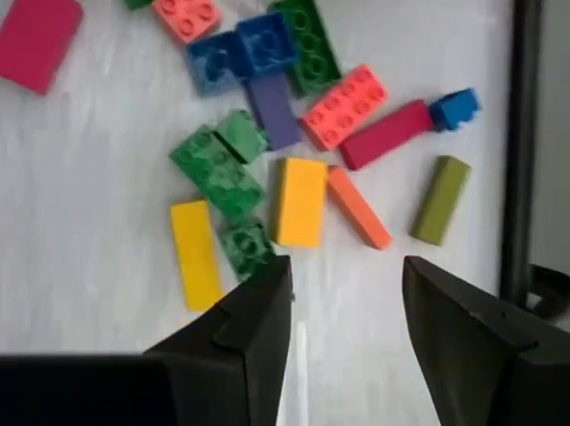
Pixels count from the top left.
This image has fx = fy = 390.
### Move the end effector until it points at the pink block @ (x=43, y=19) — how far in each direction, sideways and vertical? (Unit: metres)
left by 0.164, then up by 0.082

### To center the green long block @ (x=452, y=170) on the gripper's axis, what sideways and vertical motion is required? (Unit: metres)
right by 0.111, then down by 0.024

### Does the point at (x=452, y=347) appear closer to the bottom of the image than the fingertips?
yes

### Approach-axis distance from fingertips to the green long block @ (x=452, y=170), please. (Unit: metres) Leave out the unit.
0.213

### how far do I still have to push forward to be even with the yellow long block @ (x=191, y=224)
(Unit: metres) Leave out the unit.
0.144

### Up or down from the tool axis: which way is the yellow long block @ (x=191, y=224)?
down

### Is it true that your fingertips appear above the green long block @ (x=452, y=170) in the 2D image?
no

